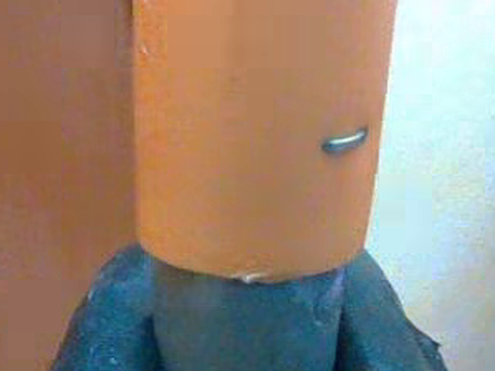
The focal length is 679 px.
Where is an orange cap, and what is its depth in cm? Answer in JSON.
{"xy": [268, 53], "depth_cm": 5.5}
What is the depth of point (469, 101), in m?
0.525
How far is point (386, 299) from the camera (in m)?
0.075
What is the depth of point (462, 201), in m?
0.576
